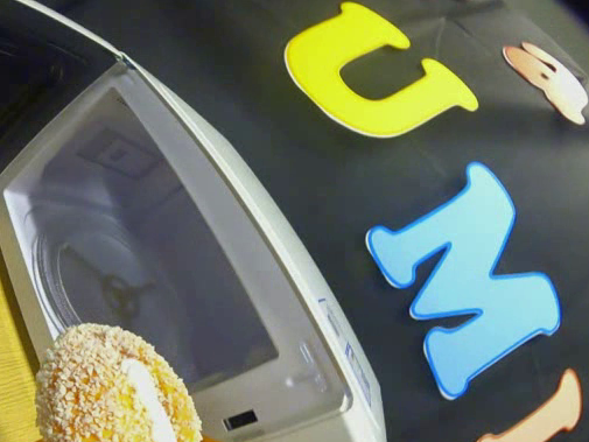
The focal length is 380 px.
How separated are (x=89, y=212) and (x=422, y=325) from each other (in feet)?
1.535

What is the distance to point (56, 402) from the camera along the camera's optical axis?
0.276 feet

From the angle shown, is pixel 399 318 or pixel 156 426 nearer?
pixel 156 426

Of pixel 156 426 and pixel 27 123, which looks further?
pixel 27 123

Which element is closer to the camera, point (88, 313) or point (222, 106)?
point (88, 313)

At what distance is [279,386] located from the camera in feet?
0.526

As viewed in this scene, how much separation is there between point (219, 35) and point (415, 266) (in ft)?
1.774

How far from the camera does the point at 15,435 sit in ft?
0.512

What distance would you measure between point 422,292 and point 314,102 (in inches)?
13.60

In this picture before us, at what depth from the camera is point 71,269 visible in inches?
10.82

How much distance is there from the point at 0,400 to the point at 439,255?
1.807 feet

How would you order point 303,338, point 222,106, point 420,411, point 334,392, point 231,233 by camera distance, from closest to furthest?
point 334,392 < point 303,338 < point 231,233 < point 420,411 < point 222,106

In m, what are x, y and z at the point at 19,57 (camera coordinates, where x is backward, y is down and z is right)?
(-0.179, -0.139, -0.161)

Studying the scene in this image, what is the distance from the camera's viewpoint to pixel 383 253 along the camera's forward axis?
1.710 feet

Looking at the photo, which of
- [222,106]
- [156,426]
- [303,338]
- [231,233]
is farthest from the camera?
[222,106]

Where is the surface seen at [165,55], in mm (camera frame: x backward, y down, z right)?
(-622, -369, -202)

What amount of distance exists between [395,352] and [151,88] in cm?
46.7

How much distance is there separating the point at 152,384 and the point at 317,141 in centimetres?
49.8

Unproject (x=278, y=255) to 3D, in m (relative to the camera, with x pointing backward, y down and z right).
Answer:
(-0.193, 0.020, -0.009)

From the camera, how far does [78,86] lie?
24.4 cm

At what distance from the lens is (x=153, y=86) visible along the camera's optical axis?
24.4cm

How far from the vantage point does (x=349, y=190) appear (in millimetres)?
538

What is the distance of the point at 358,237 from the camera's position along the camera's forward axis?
20.71 inches
